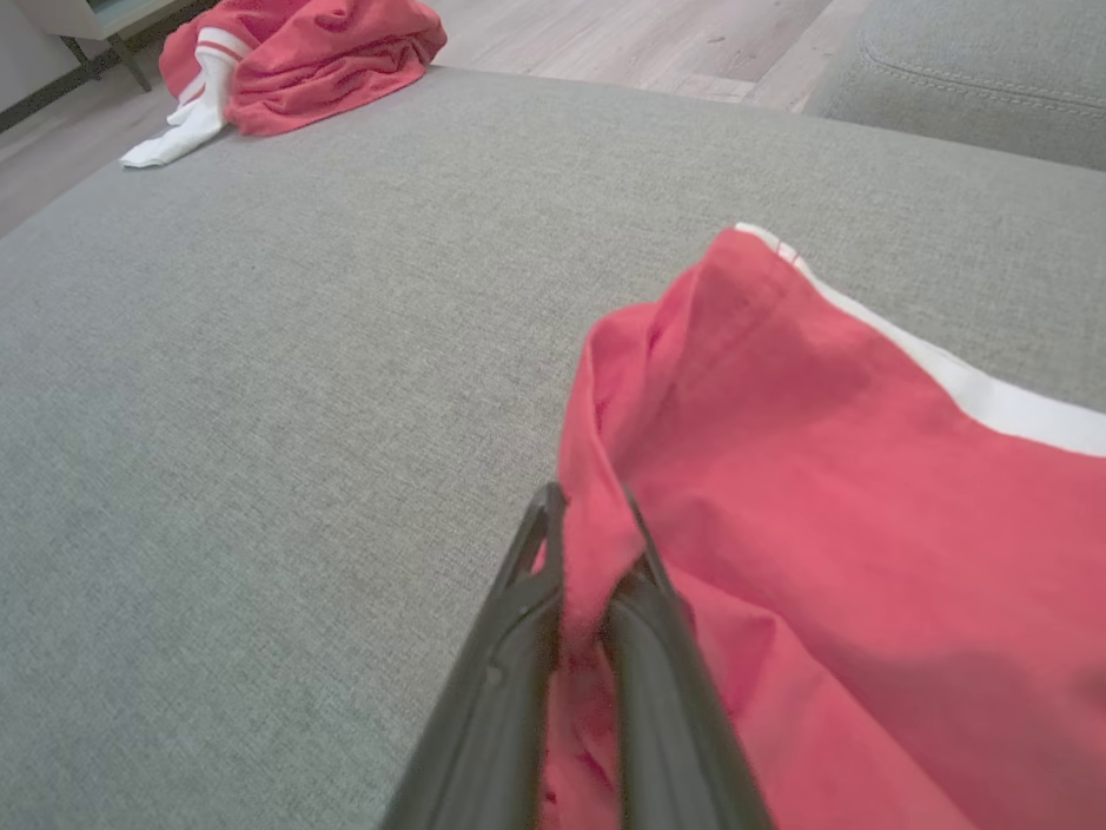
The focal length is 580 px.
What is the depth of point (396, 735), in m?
0.15
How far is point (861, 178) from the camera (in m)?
0.25
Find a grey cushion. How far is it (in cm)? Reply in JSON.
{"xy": [189, 442], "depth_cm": 21.7}
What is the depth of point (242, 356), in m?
0.24
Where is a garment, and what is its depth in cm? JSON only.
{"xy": [304, 47], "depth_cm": 35.5}
